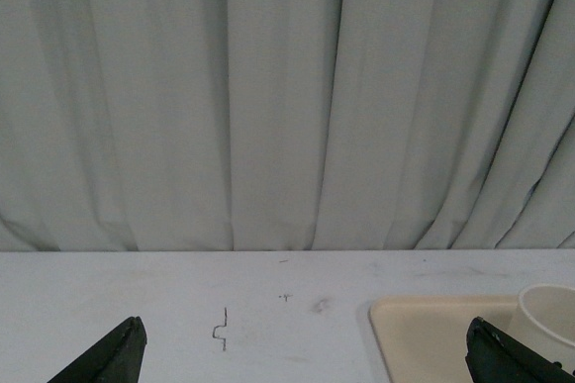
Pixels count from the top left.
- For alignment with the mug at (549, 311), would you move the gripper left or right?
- right
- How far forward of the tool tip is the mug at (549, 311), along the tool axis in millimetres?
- approx. 227 mm
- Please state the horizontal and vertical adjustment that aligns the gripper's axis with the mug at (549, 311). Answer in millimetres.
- 282 mm to the right, 193 mm down
